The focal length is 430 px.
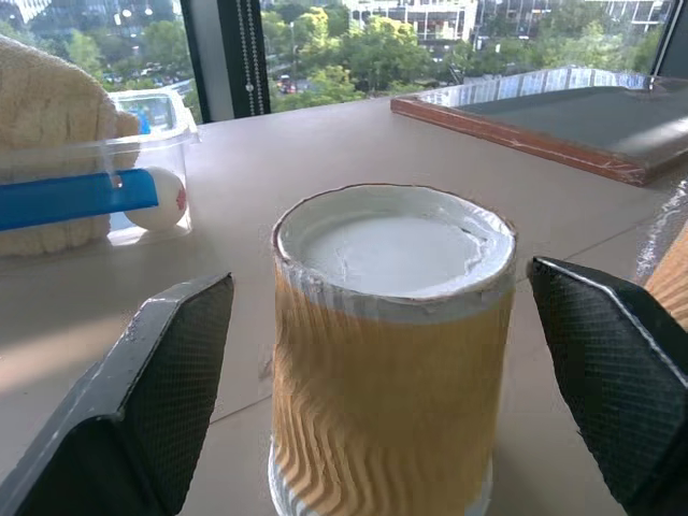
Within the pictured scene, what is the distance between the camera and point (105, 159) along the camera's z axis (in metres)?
0.228

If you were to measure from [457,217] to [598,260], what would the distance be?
17.0cm

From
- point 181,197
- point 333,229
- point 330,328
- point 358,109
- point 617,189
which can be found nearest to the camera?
point 330,328

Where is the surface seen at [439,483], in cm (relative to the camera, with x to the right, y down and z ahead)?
(2.1, 5.1, 9.5)

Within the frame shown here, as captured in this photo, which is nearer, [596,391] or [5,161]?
[596,391]

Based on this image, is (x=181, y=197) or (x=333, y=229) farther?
(x=181, y=197)

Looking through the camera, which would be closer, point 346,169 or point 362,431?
point 362,431

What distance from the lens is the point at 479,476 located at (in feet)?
0.349

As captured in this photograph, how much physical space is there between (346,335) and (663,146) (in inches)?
15.91

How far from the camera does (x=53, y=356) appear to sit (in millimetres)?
180

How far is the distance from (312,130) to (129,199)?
11.42 inches

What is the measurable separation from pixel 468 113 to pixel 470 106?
1.30 inches

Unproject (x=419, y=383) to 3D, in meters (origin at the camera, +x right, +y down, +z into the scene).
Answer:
(0.014, 0.025, 0.084)

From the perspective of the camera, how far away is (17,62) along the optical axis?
218mm

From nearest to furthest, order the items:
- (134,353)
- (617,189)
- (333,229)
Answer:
(134,353) → (333,229) → (617,189)

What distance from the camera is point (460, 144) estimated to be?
1.421 feet

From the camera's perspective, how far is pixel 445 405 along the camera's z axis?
88 mm

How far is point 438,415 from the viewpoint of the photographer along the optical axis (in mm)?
88

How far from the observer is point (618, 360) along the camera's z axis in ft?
0.226

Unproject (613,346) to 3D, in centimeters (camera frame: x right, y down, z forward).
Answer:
(4.4, 1.5, 7.0)

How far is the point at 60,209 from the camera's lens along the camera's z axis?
22.7 centimetres

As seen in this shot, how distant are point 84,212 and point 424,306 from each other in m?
0.224

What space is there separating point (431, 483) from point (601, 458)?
1.47 inches
